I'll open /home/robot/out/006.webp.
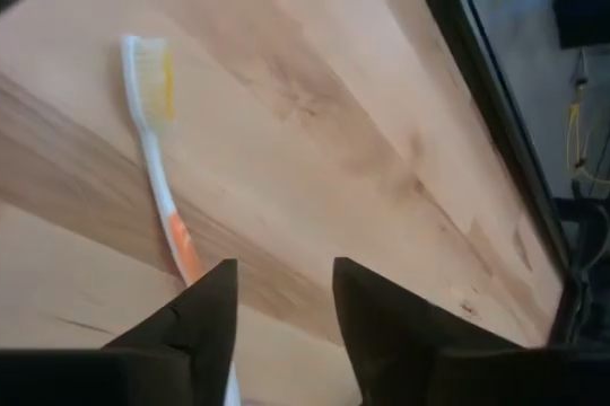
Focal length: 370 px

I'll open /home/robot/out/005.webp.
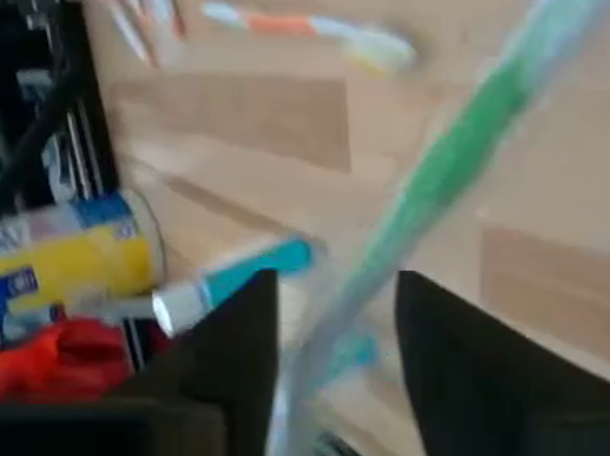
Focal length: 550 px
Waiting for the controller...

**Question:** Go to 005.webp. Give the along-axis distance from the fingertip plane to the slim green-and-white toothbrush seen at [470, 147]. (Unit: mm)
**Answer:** Roughly 104 millimeters

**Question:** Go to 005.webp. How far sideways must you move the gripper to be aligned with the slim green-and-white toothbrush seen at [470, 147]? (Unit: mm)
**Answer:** Right 59 millimeters

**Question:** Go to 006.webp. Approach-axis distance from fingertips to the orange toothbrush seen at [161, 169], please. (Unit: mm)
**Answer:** Roughly 47 millimeters

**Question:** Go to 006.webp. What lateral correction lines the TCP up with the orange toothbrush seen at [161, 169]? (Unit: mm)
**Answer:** Left 49 millimeters

